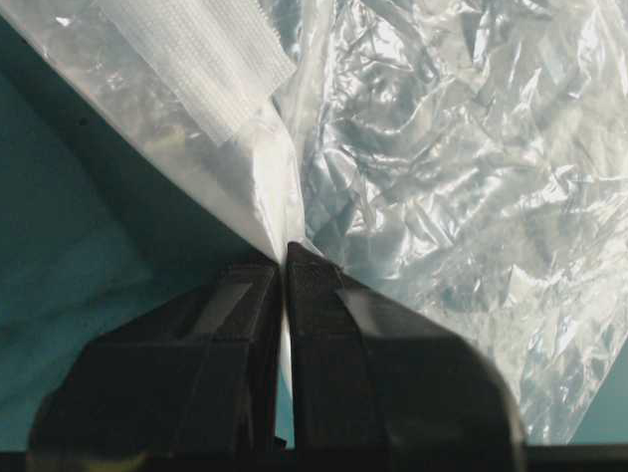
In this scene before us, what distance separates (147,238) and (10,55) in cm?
4.9

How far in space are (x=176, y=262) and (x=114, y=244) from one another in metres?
0.026

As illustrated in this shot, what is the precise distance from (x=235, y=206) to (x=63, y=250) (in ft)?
0.149

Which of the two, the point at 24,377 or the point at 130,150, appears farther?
the point at 130,150

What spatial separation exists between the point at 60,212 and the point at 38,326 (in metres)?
0.023

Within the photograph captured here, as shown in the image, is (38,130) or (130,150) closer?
(38,130)

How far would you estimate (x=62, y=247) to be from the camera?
0.125 meters

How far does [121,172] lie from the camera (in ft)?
0.495

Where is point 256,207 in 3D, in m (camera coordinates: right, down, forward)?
(-0.014, -0.007, 0.157)

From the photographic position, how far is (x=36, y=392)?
0.127 meters

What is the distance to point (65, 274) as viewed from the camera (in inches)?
4.98

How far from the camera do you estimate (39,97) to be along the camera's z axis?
13.4 cm

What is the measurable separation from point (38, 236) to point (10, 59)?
0.138 ft

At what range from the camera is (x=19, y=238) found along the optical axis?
121 mm

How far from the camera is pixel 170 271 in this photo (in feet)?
0.501

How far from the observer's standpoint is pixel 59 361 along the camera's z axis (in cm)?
12.8

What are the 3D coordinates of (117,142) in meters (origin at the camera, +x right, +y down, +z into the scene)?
(-0.047, -0.022, 0.150)

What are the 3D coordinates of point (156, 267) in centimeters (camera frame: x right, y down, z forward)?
(-3.5, 0.7, 14.0)

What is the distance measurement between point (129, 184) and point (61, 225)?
28 mm

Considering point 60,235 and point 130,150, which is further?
point 130,150

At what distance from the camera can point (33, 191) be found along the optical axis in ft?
0.398
